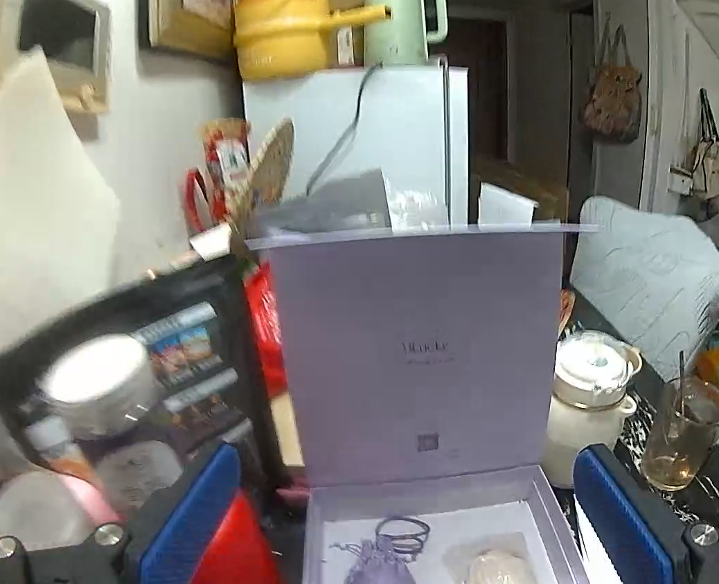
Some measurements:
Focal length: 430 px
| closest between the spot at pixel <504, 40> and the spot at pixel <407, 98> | spot at pixel <407, 98> |
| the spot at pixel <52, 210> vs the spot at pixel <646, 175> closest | spot at pixel <52, 210> |
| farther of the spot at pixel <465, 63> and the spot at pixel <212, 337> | spot at pixel <465, 63> |
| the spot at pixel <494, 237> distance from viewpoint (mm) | 298 |
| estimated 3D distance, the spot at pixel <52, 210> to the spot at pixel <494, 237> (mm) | 415 |
